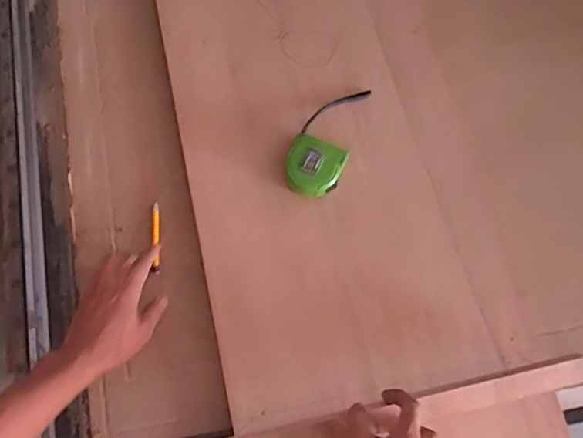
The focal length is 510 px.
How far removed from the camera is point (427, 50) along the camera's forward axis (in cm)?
74.5

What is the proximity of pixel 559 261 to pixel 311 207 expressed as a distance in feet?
1.145

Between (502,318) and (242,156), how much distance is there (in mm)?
403

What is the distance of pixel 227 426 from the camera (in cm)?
61.3

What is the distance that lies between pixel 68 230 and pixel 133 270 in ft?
0.444

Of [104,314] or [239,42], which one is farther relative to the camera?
[239,42]

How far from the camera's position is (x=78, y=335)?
0.534 metres

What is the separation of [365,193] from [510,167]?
0.698 feet

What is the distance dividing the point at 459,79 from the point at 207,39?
37.0 cm

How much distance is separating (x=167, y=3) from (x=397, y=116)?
377mm

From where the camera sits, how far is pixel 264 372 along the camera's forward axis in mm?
627

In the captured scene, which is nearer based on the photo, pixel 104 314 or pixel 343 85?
pixel 104 314

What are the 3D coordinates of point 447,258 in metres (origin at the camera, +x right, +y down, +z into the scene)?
(0.201, 0.051, 0.652)

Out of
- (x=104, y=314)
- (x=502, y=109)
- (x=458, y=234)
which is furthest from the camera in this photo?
(x=502, y=109)

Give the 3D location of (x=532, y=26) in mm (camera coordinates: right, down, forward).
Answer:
(371, -296, 781)

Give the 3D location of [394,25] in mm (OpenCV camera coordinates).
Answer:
(152, -286, 751)

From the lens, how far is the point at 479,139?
2.359ft

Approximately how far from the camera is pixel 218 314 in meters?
0.640

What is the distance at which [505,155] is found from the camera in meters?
0.718

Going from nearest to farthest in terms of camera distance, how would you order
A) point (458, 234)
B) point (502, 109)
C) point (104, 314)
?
point (104, 314), point (458, 234), point (502, 109)

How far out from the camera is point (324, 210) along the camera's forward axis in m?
0.671

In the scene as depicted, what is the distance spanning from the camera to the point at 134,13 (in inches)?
29.49
